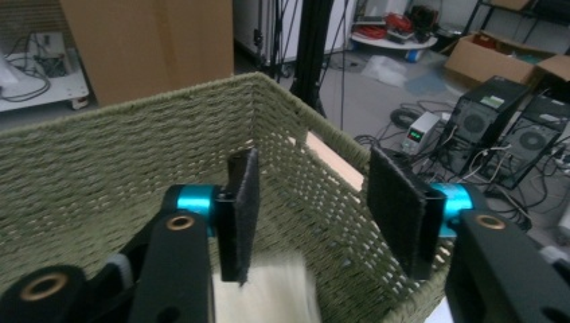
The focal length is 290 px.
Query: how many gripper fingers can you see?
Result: There are two gripper fingers.
Query: Tell me the distance from the camera to the spot at (405, 18). Report lengths in feet.
Result: 8.1 ft
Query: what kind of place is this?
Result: A cluttered lab or workshop
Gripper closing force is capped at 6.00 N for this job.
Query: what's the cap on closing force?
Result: 6.00 N
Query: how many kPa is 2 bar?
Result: 200 kPa
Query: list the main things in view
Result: Woven basket, black gripper fingers, cardboard boxes, cables, black electronics boxes
Query: I want the one farther from the camera, the basket wall seen at (121, 162) or the spot at (409, 82).
Result: the spot at (409, 82)
